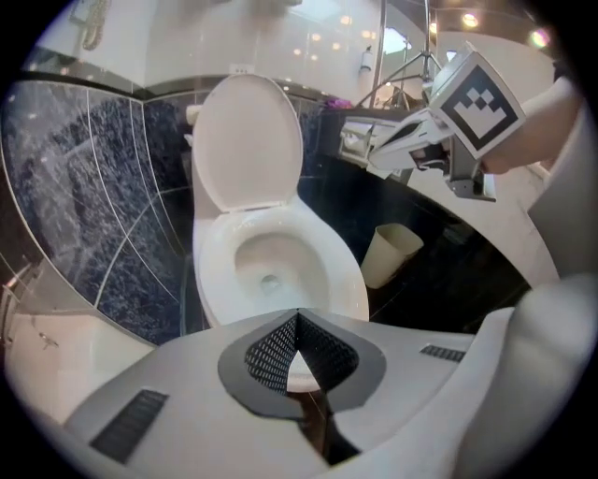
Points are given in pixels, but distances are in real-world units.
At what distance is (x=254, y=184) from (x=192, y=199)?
0.405 meters

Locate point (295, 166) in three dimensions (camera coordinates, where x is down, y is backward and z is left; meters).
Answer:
(-0.258, -0.484, 0.004)

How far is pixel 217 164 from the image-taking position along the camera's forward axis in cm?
36.9

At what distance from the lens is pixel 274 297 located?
479 millimetres

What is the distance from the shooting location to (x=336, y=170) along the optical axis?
0.848 metres

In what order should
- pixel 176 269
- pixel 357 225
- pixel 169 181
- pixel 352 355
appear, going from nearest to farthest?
pixel 352 355 → pixel 169 181 → pixel 176 269 → pixel 357 225

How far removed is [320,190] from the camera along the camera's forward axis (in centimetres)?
90.7

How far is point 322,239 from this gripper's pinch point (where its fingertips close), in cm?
30.4

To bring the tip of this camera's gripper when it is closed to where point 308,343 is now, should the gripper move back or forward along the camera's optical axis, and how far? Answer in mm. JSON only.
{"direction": "back", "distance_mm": 25}

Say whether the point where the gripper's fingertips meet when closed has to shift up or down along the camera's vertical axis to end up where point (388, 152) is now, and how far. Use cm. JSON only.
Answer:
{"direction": "up", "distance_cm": 16.2}

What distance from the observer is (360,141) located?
46.7 centimetres

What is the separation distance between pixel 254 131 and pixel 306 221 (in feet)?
1.113

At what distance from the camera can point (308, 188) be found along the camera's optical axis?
2.820 ft

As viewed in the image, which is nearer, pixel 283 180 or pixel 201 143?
pixel 201 143

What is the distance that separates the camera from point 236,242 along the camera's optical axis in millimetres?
389

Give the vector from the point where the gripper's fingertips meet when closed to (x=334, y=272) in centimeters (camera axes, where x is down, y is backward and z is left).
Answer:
(3.2, -22.0, -8.4)

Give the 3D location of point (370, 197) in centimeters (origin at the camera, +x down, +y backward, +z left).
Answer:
(-24.7, -80.4, -45.8)

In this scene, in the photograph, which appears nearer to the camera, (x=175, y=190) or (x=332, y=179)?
(x=175, y=190)

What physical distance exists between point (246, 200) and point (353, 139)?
0.480m

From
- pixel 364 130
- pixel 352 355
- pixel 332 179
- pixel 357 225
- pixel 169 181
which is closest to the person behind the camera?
pixel 352 355

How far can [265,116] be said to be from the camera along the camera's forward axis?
36.9 cm

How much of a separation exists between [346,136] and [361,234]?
64.1 cm

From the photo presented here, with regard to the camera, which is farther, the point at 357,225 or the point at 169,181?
the point at 357,225

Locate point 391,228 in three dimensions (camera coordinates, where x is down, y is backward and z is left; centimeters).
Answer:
(-5.1, -72.4, -54.1)

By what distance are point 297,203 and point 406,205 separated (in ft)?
2.046

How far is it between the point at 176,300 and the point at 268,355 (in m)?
0.708

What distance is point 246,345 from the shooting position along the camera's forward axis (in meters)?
0.056
